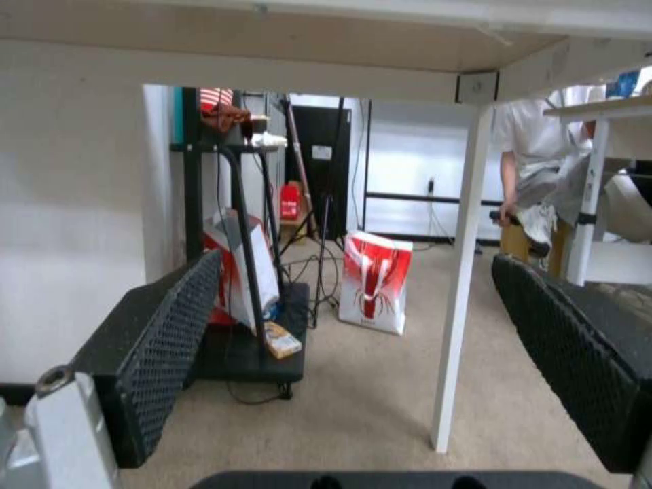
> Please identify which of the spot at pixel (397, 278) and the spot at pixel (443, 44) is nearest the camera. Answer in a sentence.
Comparing the spot at pixel (397, 278) with the spot at pixel (443, 44), the nearer to the camera is the spot at pixel (443, 44).
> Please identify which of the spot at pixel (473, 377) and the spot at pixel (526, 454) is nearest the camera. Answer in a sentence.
Comparing the spot at pixel (473, 377) with the spot at pixel (526, 454), the nearer to the camera is the spot at pixel (526, 454).
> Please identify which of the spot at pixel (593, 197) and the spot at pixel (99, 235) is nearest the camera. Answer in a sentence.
Comparing the spot at pixel (593, 197) with the spot at pixel (99, 235), the nearer to the camera is the spot at pixel (99, 235).
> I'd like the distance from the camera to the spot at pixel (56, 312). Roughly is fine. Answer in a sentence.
The camera is separated from the spot at pixel (56, 312) by 35 inches.
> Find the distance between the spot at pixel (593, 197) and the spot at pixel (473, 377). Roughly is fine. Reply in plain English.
Straight-line distance, the spot at pixel (593, 197) to the spot at pixel (473, 377): 25 inches.
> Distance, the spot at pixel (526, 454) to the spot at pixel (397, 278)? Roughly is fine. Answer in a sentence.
The distance of the spot at pixel (526, 454) from the spot at pixel (397, 278) is about 25 inches.
